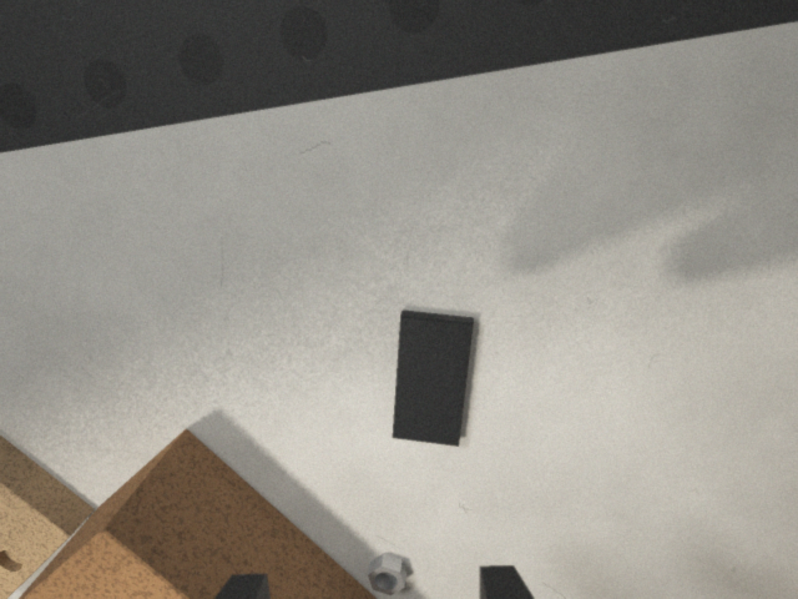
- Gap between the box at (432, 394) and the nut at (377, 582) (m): 0.070
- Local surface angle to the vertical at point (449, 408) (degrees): 90
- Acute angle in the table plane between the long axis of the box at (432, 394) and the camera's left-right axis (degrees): 86
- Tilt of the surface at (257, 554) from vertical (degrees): 0
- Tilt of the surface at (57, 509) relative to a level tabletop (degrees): 90
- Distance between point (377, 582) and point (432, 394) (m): 0.107
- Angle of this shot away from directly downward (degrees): 22
